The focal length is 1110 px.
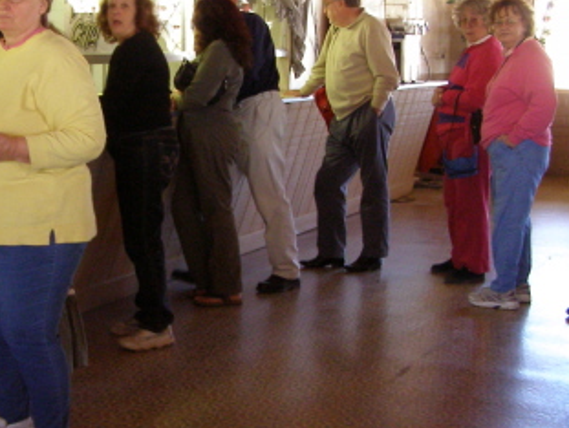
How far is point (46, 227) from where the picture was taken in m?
3.21

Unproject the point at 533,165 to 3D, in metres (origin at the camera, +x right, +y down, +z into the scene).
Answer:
(1.22, -0.24, 5.61)

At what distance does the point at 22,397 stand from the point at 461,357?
215 centimetres

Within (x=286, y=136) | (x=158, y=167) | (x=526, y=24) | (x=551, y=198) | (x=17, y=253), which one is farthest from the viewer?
(x=551, y=198)

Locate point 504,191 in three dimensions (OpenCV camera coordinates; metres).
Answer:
(1.10, -0.11, 5.70)

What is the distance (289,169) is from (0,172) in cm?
445

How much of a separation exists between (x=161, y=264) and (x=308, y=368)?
78cm

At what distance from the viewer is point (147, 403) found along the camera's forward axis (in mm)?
4229

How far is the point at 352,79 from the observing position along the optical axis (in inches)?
255

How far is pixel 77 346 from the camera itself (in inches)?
168

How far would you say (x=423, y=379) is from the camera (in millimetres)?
4664

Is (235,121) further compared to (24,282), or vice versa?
(235,121)

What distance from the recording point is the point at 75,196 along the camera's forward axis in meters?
3.29

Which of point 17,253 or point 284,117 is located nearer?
point 17,253

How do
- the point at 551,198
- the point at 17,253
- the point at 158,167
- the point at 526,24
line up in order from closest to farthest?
the point at 17,253, the point at 158,167, the point at 526,24, the point at 551,198

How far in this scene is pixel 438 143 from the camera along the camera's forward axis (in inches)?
258

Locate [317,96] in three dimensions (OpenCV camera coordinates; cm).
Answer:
(20, -71, 677)

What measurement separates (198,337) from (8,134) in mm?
2176

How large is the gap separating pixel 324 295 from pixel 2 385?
9.13 feet

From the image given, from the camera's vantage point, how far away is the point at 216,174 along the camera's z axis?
17.7 feet

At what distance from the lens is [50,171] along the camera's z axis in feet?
10.6

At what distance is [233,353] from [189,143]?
110 centimetres

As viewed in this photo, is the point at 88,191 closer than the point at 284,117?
Yes
